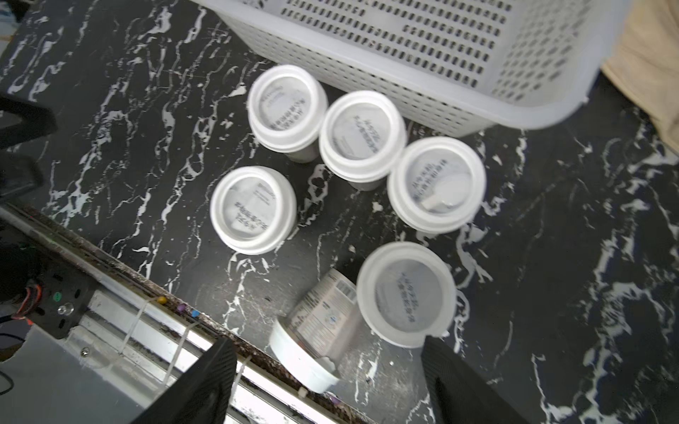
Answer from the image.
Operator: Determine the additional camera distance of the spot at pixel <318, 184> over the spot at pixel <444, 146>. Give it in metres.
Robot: 0.086
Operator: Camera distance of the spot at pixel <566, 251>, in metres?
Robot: 0.234
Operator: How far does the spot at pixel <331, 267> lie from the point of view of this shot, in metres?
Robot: 0.258
